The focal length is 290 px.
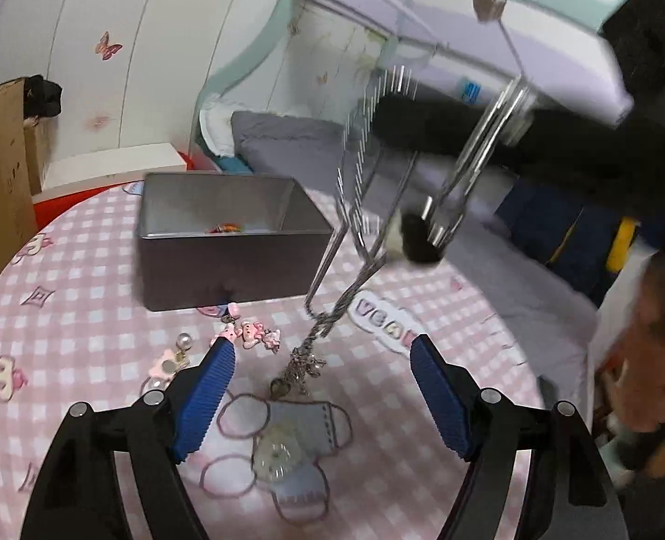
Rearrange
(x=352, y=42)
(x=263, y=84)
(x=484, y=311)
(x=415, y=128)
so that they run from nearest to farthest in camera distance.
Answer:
(x=415, y=128)
(x=484, y=311)
(x=263, y=84)
(x=352, y=42)

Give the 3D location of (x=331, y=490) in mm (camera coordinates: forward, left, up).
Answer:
(130, -1, -128)

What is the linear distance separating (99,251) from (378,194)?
0.95 metres

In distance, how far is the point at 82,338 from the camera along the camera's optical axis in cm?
13.4

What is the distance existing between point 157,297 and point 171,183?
100 mm

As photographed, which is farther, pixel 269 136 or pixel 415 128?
pixel 269 136

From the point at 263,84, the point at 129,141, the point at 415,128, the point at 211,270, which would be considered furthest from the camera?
the point at 263,84

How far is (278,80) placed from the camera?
50.16 inches

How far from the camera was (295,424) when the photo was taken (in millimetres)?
158

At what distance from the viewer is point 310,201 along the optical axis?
241mm

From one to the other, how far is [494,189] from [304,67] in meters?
1.24

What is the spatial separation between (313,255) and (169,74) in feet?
4.23

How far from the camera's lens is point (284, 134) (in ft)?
3.83

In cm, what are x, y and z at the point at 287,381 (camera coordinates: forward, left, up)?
(17.9, 2.9, -7.4)

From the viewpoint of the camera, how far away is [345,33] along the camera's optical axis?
1262 millimetres

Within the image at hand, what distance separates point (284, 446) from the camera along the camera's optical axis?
14.4 centimetres

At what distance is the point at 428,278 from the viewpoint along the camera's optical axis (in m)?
0.34

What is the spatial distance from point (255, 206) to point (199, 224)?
5.8cm

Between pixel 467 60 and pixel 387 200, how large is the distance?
1165mm

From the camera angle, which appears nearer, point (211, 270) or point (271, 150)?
point (211, 270)

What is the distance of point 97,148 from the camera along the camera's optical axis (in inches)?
34.19

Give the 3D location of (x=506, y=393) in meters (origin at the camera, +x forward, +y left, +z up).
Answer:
(0.229, -0.174, -0.124)
